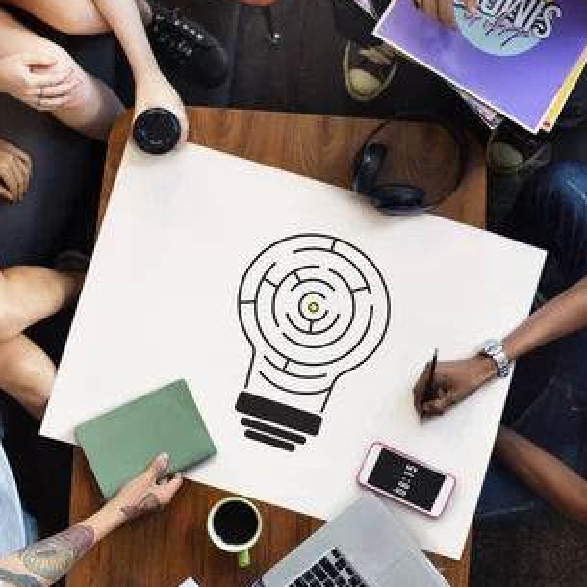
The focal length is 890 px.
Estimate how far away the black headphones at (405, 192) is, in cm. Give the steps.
Edges: (353, 163), (469, 163)
Real size ≈ 18.4 cm
Size in the image = 469 − 353 = 116 px
Distance from the camera = focal length × real size / size in the image = 890 × 18.4 / 116 = 141.2 cm
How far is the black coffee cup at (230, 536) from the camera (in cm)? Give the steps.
Edges: (239, 496), (239, 566)
Real size ≈ 10.9 cm
Size in the image = 566 − 496 = 70 px
Distance from the camera = focal length × real size / size in the image = 890 × 10.9 / 70 = 138.6 cm
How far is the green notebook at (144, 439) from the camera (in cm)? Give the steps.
Edges: (89, 466), (202, 416)
Real size ≈ 19.7 cm
Size in the image = √((202 − 89)² + (466 − 416)²) = 124 px
Distance from the camera = focal length × real size / size in the image = 890 × 19.7 / 124 = 141.4 cm
